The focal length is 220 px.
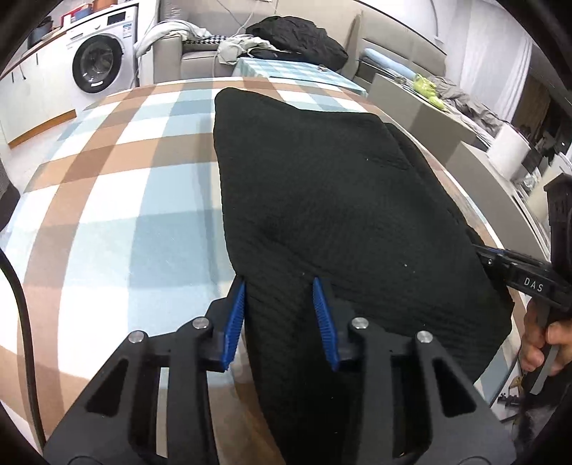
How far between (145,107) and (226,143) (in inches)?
8.29

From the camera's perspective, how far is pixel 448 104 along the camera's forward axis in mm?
1177

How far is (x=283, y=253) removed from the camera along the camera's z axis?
15.5 centimetres

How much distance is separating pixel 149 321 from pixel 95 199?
13.3 cm

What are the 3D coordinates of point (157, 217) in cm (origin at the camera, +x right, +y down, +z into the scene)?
(-10.1, -1.1, 15.4)

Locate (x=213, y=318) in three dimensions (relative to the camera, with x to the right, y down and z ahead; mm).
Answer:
(-30, 36, 83)

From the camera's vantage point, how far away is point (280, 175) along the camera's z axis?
191 mm

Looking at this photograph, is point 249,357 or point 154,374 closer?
point 154,374

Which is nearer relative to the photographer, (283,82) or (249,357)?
(249,357)

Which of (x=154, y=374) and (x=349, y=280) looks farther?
(x=349, y=280)

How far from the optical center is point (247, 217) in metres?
0.163

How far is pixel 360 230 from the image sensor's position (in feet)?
0.575

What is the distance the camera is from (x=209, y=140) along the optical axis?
0.229m

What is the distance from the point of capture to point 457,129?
0.612 metres

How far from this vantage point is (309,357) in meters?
0.115

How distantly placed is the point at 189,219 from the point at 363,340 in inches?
5.72

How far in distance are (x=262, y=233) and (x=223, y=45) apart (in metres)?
1.420

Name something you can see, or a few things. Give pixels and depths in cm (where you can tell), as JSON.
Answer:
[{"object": "washing machine", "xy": [104, 64]}, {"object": "sofa", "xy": [200, 54], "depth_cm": 97.0}, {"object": "black knit garment", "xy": [340, 215], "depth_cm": 18.0}, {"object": "checked tabletop", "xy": [118, 222], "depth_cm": 14.2}]
